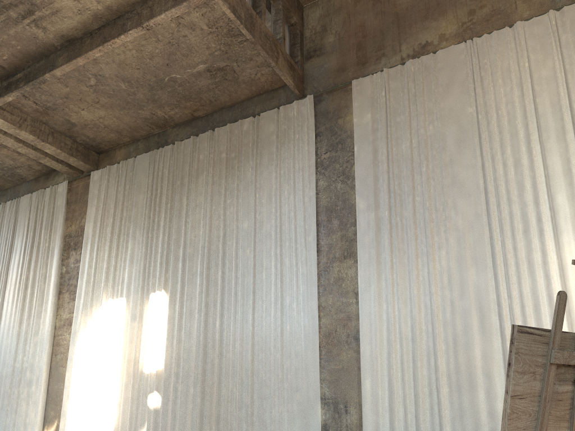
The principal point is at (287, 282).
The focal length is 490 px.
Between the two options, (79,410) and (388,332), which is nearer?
(388,332)

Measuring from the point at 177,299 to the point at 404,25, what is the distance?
8.28 meters

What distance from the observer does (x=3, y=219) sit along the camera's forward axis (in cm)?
1711

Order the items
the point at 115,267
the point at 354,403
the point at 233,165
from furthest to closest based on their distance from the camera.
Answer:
the point at 115,267 → the point at 233,165 → the point at 354,403

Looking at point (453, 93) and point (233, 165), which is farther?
point (233, 165)

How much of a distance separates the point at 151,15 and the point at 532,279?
342 inches

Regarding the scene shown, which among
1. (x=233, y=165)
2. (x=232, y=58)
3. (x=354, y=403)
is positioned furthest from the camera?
(x=233, y=165)

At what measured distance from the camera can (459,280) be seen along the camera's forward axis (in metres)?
8.97

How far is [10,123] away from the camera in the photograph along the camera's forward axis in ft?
42.9

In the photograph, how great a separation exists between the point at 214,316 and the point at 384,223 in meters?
4.47

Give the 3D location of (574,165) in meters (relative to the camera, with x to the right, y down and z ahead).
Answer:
(4.91, -2.00, 8.46)

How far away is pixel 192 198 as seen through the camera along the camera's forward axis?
1280 cm

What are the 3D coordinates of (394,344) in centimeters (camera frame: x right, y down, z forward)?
(200, 117, 921)

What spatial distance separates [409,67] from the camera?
10.5 metres

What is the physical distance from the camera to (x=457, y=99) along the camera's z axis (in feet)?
32.2

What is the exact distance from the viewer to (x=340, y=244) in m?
10.5

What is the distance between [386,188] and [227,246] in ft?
13.2

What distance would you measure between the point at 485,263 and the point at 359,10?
7.11 metres

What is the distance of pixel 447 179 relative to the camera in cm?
954

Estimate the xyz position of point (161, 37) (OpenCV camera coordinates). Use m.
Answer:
(-2.76, -5.38, 10.86)

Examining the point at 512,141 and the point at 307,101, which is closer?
the point at 512,141

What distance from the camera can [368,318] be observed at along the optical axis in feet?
31.7

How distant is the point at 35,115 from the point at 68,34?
3678 millimetres
